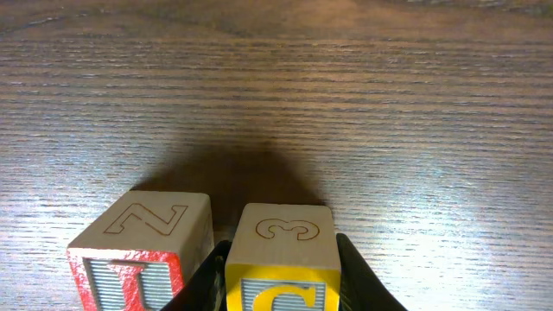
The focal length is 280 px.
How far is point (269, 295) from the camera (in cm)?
7.4
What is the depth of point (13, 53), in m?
0.086
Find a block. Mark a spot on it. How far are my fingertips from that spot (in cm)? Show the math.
Where the fingertips would meet: at (273, 255), depth ≈ 9.5 cm
Block: at (282, 260), depth ≈ 7.2 cm
Forward = object depth - fingertip depth = 7.2 - 9.5 = -2.3 cm
Right of the fingertips ≈ 0.3 cm
Down from the fingertips ≈ -0.7 cm
Straight-line distance = √(forward² + right² + down²) = √((-2.3)² + 0.3² + (-0.7)²) = 2.4 cm
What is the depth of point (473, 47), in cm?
7.8
